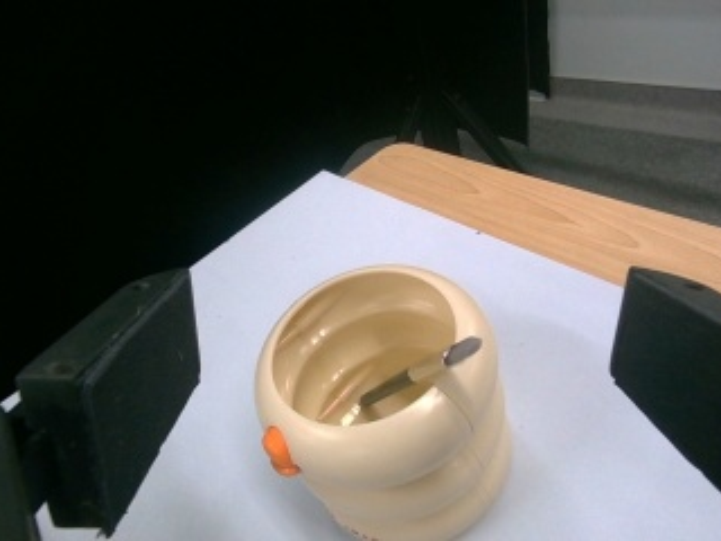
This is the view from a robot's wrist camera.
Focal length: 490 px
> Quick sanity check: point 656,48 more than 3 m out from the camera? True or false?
false
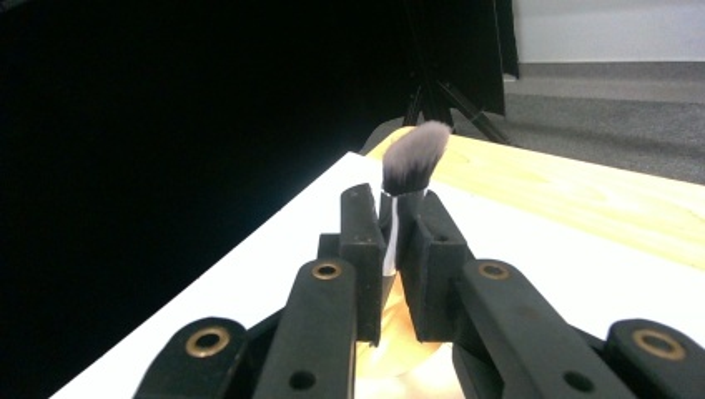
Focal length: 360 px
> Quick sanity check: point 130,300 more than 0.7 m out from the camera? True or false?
true
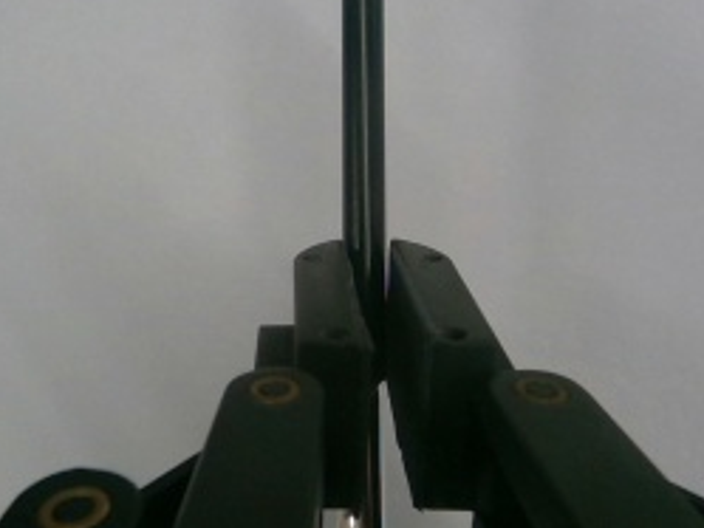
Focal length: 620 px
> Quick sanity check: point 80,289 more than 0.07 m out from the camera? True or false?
true
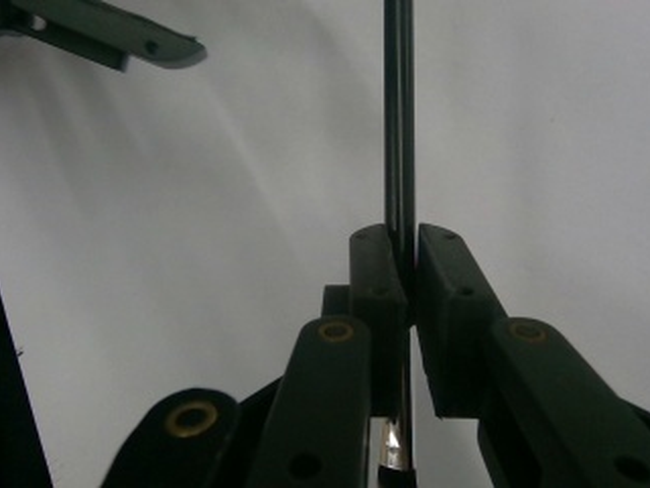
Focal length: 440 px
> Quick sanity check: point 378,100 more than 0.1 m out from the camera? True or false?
true
